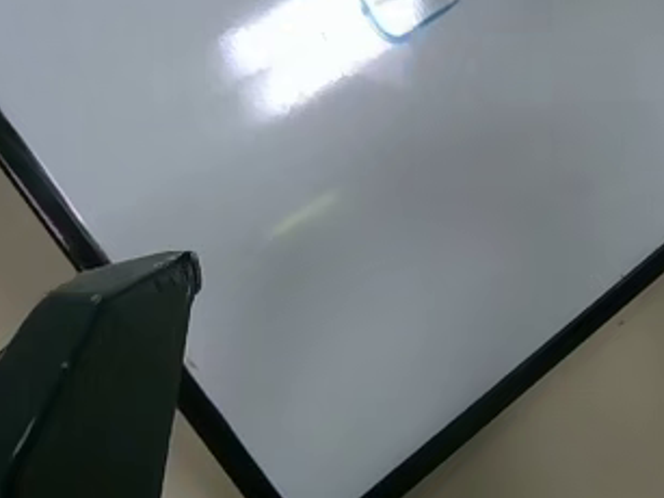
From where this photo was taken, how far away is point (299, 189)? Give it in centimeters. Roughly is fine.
Approx. 15 cm
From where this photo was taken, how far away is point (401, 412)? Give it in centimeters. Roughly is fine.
Approx. 15 cm
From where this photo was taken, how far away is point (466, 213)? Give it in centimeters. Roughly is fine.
Approx. 16 cm
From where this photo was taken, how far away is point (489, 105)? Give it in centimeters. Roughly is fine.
Approx. 16 cm
